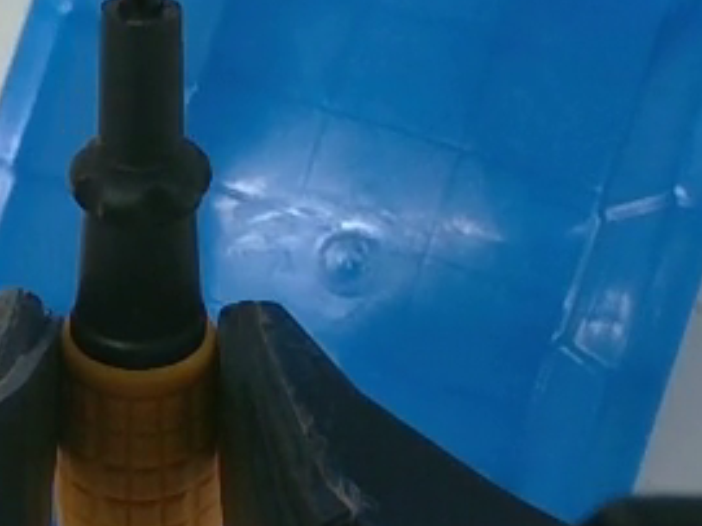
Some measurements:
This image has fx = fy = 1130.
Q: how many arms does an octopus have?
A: eight
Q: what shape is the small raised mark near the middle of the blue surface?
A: round, like a circle
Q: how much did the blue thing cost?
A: can't tell from the photo
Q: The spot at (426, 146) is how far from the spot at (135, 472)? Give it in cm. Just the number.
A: 22.3
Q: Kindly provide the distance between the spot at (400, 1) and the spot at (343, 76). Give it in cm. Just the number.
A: 2.8
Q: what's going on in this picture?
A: a gripper is holding a tool-like object with a black top and an orange textured grip above a shiny, creased blue surface.
